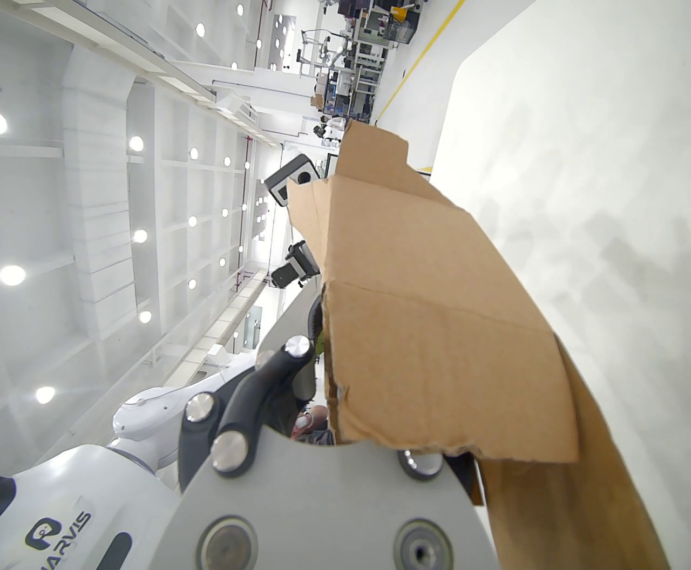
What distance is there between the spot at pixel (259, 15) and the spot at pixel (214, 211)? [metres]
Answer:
4.80m
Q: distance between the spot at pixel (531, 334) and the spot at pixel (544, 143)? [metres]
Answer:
0.28m
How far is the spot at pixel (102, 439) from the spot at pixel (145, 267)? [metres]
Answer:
2.97m
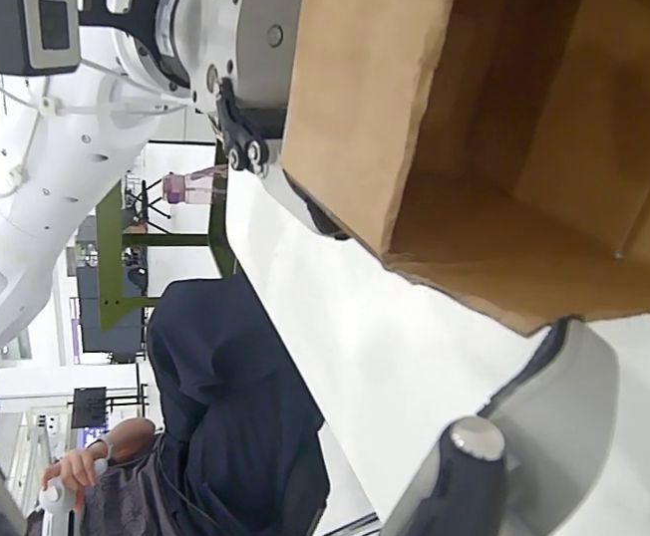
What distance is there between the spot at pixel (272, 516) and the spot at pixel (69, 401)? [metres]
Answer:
5.73m
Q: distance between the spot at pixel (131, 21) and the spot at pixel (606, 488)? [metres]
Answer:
0.28m
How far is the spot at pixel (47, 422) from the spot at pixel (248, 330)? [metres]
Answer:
6.17m
